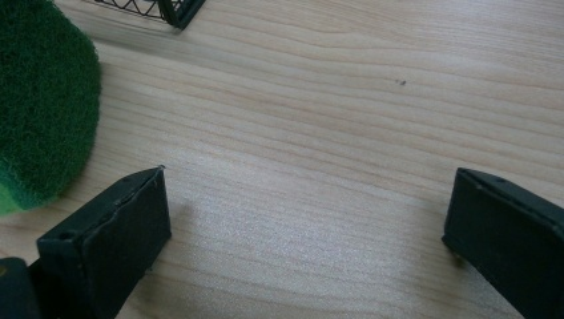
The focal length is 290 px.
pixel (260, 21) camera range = 14.3 cm
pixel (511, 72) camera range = 12.7 cm
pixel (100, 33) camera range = 14.0 cm
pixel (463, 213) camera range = 7.6 cm
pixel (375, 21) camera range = 14.2 cm
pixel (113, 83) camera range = 12.5 cm
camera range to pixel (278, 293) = 8.8 cm
